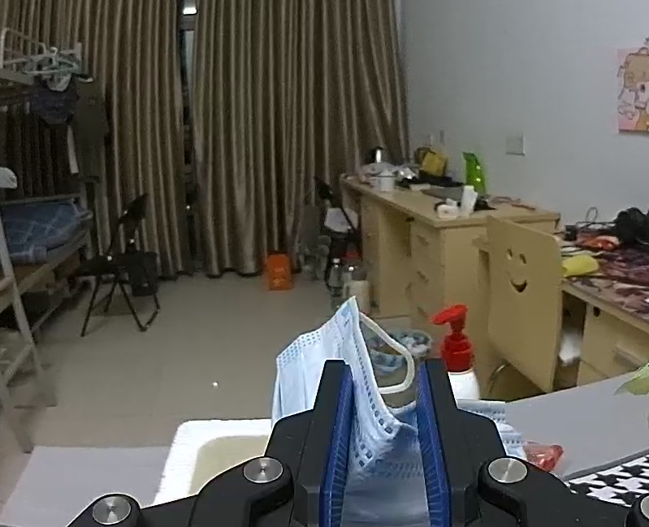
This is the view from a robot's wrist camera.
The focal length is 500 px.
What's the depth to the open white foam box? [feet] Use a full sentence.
From the viewpoint of this photo, the open white foam box is 1.0 feet away.
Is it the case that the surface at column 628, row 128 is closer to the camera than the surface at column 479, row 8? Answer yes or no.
yes
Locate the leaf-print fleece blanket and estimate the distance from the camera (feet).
I can't spot any leaf-print fleece blanket.
